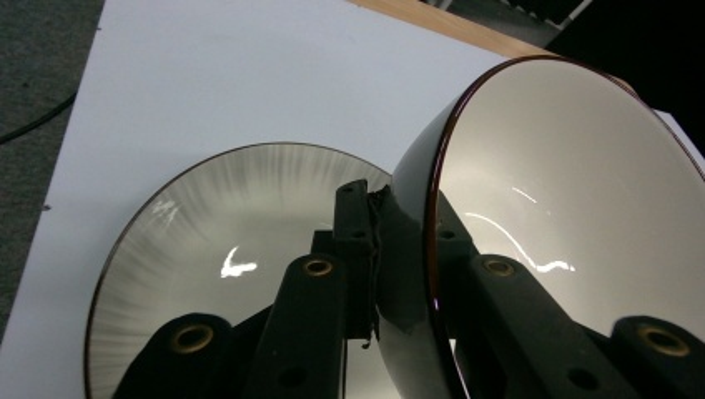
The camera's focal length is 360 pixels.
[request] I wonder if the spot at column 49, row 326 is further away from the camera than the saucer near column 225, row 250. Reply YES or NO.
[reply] NO.
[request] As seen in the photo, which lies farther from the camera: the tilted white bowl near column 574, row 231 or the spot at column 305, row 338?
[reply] tilted white bowl near column 574, row 231
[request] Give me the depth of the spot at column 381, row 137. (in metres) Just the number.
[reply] 0.278
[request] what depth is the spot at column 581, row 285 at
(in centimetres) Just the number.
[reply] 16.3
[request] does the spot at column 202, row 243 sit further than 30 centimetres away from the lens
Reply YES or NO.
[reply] NO.
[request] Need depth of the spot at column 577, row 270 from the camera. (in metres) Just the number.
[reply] 0.164
